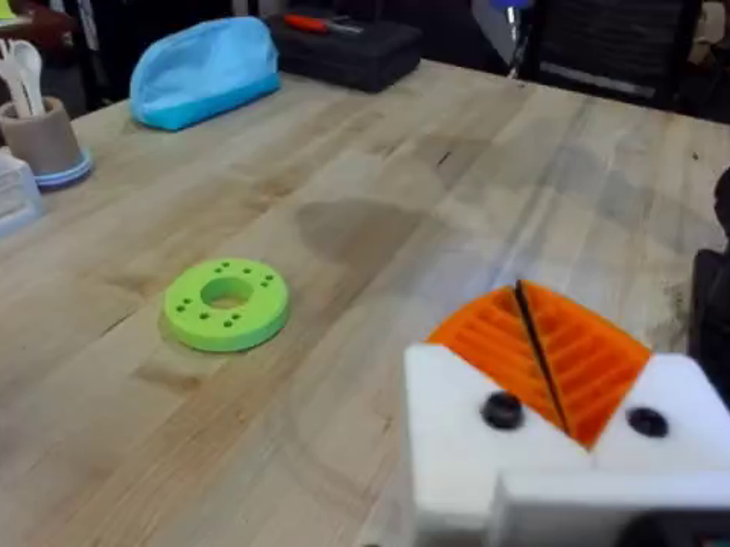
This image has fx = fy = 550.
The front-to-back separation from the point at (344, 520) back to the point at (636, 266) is 8 inches.
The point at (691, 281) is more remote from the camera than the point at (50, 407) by 5 inches.
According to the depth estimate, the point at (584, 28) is 63 inches from the camera.
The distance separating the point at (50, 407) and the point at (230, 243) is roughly 8 inches.
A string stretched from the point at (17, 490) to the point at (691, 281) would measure 20 inches.
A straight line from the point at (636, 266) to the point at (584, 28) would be 53 inches long.
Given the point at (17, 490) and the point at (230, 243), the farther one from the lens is the point at (230, 243).
